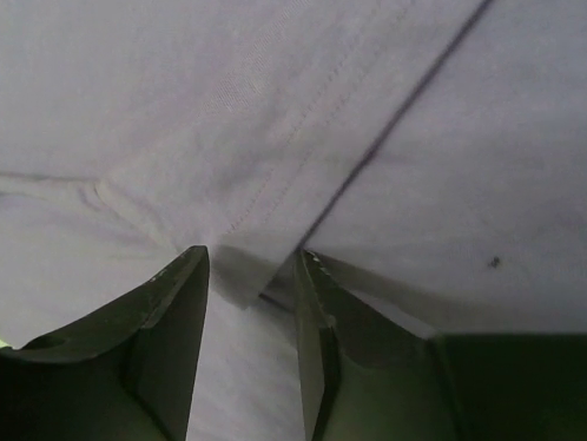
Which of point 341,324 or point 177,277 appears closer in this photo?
point 341,324

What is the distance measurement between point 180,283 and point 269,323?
59 millimetres

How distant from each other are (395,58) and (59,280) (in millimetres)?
209

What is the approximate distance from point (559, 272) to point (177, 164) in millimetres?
125

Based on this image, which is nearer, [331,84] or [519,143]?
[519,143]

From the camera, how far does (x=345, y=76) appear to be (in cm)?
12.5

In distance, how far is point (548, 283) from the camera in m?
0.11

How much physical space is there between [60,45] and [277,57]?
11.6cm

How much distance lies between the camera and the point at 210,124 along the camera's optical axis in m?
0.16

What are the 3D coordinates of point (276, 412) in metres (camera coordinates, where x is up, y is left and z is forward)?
(-0.072, 0.007, 0.173)

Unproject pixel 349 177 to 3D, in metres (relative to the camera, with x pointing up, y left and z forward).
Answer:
(0.012, -0.016, 0.133)

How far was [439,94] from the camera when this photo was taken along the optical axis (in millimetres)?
114

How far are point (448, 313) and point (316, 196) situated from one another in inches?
1.94

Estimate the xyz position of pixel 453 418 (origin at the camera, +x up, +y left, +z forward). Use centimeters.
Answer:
(-1.5, -1.2, 3.6)

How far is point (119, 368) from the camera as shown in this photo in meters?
0.07

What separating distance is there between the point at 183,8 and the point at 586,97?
121mm

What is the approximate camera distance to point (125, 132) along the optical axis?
18.2 centimetres

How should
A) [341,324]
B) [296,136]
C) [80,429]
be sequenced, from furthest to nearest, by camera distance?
[296,136]
[341,324]
[80,429]

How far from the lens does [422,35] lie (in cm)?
11.2

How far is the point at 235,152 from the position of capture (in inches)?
6.04

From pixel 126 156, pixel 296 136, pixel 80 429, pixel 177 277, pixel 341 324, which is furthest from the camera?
pixel 126 156

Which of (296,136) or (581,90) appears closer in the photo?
(581,90)

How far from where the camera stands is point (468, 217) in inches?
4.62
